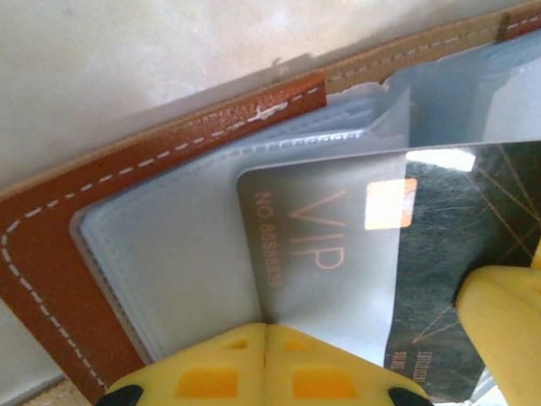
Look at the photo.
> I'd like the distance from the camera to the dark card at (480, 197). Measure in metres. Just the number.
0.069
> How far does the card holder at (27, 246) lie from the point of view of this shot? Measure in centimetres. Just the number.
5.3
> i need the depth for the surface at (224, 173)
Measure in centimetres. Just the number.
6.1
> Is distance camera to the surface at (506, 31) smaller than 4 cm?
no
